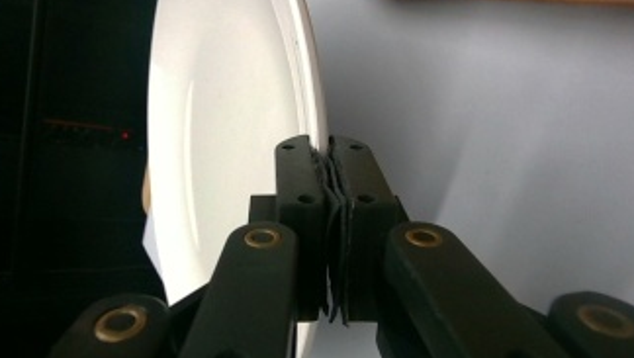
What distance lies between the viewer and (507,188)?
0.140 m

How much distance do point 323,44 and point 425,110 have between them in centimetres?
7.9

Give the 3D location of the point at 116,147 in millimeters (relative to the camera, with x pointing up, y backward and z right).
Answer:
(111, -1465, -711)

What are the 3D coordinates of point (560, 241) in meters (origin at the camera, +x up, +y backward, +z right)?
(-0.018, -0.126, 0.070)

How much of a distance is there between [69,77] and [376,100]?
156.9 centimetres

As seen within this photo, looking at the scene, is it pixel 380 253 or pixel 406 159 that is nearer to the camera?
pixel 380 253

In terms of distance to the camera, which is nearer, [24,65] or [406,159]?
[406,159]

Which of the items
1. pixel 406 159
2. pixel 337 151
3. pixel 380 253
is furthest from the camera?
pixel 406 159

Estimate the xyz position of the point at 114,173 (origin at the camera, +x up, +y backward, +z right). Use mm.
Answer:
(20, -1432, -703)

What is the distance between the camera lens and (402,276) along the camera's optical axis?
7.2 centimetres

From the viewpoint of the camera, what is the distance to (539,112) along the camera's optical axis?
134 mm

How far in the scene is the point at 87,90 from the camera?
4.831 ft

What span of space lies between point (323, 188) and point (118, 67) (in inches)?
64.89

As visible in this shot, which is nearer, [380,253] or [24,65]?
[380,253]

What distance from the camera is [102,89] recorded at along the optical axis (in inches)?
58.95

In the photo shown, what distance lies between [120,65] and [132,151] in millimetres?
327

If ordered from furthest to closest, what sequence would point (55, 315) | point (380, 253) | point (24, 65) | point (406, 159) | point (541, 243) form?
point (24, 65) → point (55, 315) → point (406, 159) → point (541, 243) → point (380, 253)

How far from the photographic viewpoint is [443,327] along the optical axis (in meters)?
0.059

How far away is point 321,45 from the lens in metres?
0.223

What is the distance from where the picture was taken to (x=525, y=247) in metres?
0.134

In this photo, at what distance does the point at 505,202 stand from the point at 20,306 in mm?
1282

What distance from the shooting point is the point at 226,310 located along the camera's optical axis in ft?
0.197

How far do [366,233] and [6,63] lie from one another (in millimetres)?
1705
